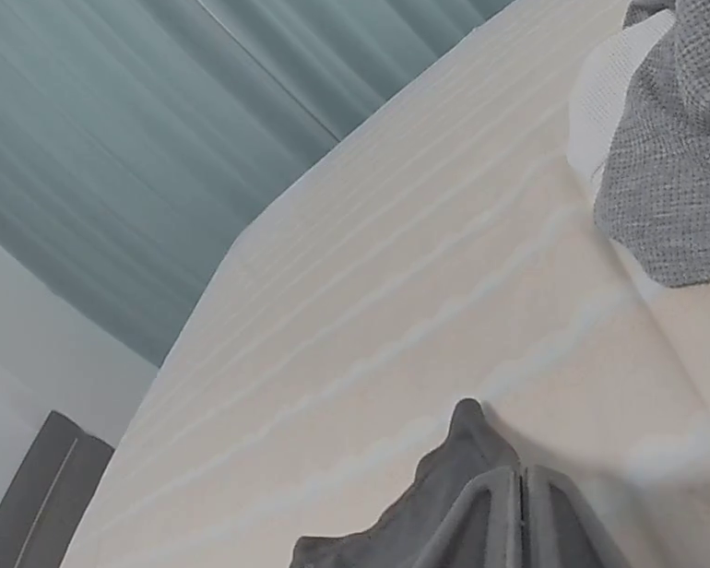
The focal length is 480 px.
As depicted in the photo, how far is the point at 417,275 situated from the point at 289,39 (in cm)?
126.8

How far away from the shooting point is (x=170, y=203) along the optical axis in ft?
6.228

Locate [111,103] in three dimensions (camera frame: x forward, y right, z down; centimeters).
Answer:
(168.4, -92.6, -62.0)

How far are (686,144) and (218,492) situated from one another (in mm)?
408

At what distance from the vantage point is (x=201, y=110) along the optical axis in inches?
63.17

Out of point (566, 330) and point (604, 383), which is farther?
point (566, 330)

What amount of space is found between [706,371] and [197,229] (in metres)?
1.975

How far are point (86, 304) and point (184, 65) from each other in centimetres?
147.7

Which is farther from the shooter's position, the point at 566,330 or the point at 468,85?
the point at 468,85

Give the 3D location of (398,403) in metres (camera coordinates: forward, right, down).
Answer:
(0.278, 0.024, 0.069)

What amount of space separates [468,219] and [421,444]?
0.601 feet

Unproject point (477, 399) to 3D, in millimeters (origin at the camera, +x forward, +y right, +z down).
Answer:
(225, 57, 57)

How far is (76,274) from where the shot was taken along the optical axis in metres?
2.327

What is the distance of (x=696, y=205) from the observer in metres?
0.148

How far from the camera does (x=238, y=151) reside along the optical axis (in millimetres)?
1667

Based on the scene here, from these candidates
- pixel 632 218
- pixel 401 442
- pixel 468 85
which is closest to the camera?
pixel 632 218

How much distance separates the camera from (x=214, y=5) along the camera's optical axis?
1366 millimetres

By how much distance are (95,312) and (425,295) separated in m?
2.568

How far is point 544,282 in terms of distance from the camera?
0.236m

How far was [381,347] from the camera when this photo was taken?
0.336 meters

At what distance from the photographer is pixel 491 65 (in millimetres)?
597

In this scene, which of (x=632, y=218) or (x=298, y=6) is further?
(x=298, y=6)

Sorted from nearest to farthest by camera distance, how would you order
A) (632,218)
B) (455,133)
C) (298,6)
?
(632,218)
(455,133)
(298,6)
